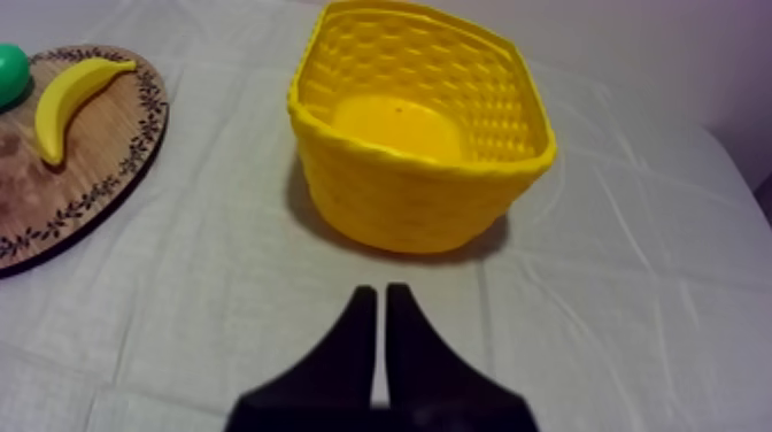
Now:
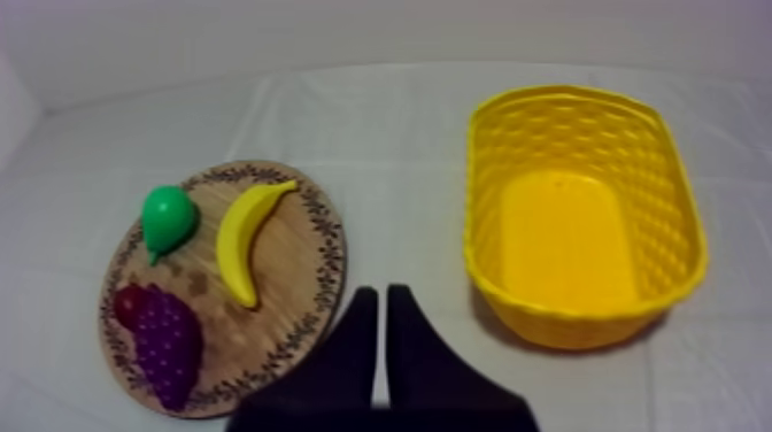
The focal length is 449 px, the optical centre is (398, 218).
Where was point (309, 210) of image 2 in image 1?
[140, 89]
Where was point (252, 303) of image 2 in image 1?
[56, 160]
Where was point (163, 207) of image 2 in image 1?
[1, 62]
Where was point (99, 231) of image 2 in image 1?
out of view
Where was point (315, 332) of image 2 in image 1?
[112, 194]
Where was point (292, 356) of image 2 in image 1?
[81, 215]
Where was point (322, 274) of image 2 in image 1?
[135, 142]
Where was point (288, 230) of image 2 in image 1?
[114, 105]
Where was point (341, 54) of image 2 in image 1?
out of view
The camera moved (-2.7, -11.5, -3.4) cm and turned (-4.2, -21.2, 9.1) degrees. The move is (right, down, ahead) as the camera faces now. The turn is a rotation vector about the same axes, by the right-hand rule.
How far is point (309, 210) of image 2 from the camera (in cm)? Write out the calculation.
In image 1: (140, 89)
Lens distortion: too large to triangulate
Depth ≈ 45.6 cm
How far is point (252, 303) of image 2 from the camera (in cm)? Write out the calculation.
In image 1: (56, 160)
Lens distortion: too large to triangulate
Depth ≈ 39.4 cm
